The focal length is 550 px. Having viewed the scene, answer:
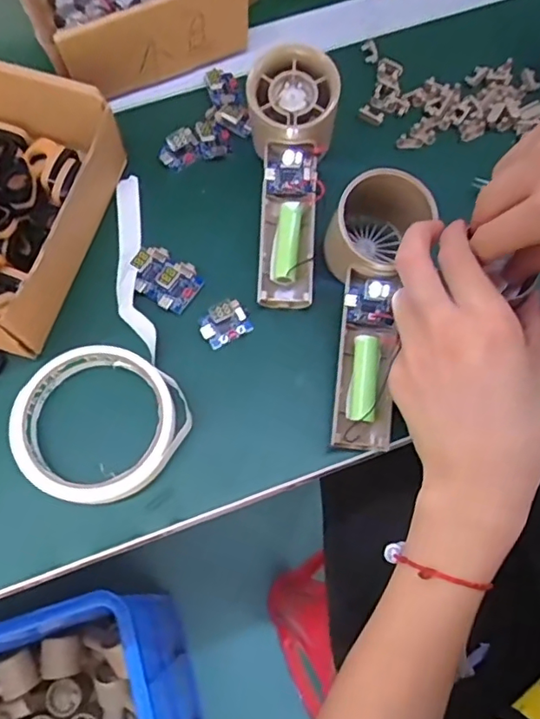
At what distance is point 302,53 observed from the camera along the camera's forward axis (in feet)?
1.178

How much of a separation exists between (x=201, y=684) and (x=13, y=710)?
0.914 ft

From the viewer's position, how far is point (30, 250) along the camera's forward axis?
0.375 meters

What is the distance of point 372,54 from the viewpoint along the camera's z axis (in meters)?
0.432

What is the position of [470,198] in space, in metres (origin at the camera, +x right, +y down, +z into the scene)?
(0.140, -0.112, 0.393)

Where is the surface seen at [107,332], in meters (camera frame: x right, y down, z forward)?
(-0.103, -0.016, 0.351)

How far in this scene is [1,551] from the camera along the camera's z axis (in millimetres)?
309

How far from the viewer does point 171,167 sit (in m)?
0.403

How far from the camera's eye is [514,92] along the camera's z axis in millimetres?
417

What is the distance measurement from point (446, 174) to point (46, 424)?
31.8cm

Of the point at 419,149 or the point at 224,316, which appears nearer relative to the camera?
the point at 224,316

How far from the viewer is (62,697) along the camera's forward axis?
834 mm

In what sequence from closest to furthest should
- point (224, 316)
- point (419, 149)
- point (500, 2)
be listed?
1. point (224, 316)
2. point (419, 149)
3. point (500, 2)

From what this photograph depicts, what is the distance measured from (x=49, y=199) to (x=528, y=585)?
0.437 meters

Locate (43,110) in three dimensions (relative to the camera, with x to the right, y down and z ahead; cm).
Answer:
(-15.1, -16.5, 37.9)

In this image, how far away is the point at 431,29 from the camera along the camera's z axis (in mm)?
467

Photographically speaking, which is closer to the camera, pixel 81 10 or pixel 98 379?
pixel 98 379

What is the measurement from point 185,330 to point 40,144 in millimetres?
173

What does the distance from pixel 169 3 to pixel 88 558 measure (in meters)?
0.358

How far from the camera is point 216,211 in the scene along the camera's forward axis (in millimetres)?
391

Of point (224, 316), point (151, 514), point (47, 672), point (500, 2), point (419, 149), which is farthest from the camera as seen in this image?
point (47, 672)

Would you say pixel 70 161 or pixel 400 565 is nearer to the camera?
pixel 400 565

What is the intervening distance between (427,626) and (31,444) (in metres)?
0.240
